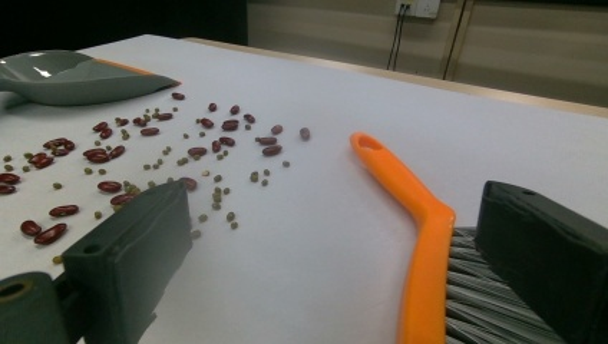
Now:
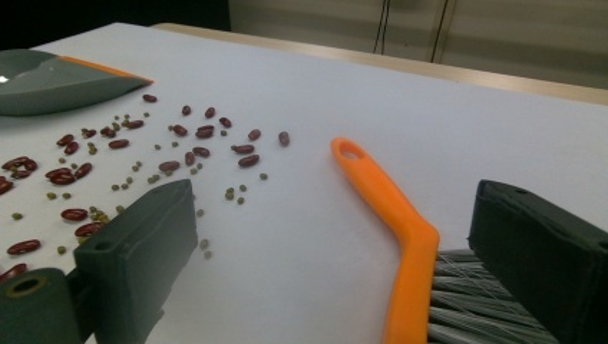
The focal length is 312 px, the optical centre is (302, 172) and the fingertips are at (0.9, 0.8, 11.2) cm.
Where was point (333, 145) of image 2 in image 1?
[352, 138]
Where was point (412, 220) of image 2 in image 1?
[428, 202]
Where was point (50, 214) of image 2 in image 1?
[88, 185]
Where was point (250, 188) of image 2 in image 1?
[273, 173]
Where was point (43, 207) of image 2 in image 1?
[81, 179]
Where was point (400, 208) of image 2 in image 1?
[418, 191]
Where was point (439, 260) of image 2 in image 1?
[457, 235]
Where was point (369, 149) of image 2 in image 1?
[386, 144]
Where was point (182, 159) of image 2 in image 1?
[209, 147]
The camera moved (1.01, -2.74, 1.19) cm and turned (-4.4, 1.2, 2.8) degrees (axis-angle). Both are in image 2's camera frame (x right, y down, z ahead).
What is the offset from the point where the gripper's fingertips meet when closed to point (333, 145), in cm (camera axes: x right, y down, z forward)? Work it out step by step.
In image 1: (352, 138)
Lens distortion: small
Corrected for the turn = (352, 138) rotated by (4.4, -1.2, -2.8) degrees = (344, 111)
Shift in y = 111 - 145 = -34 px
Pixels from centre = 111 - 172 = -61 px
Depth = (focal length · move down - pixels from centre · move ahead) / shift = (312 · (-2.74) - (-61) · 1.19) / (-34) = (-854.88 - (-72.59)) / (-34) = -782.29 / (-34) = 23.0 cm
Right of the camera = (x - centre x) · depth / focal length = (333 - 302) · 23.0 / 312 = 2.3 cm
Down from the camera = (y - centre y) · depth / focal length = (145 - 172) · 23.0 / 312 = -2.0 cm
Offset = (right, down, depth) - fingertips = (2.3, -2.0, 23.0) - (0.9, 0.8, 11.2) = (1.4, -2.8, 11.8) cm
Is that point where the fingertips would close? no
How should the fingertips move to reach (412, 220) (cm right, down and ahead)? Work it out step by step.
In image 1: (428, 202)
Lens distortion: small
Corrected for the turn = (428, 202) rotated by (4.4, -1.2, -2.8) degrees = (421, 172)
Shift in y = 172 - 220 = -48 px
Pixels from centre = 172 - 172 = 0 px
Depth = (focal length · move down - pixels from centre · move ahead) / shift = (312 · (-2.74) - 0 · 1.19) / (-48) = (-854.88 - 0) / (-48) = -854.88 / (-48) = 17.8 cm
Right of the camera = (x - centre x) · depth / focal length = (412 - 302) · 17.8 / 312 = 6.3 cm
Down from the camera = (y - centre y) · depth / focal length = (220 - 172) · 17.8 / 312 = 2.7 cm
Offset = (right, down, depth) - fingertips = (6.3, 2.7, 17.8) - (0.9, 0.8, 11.2) = (5.4, 1.9, 6.6) cm
Is that point where the fingertips would close? no
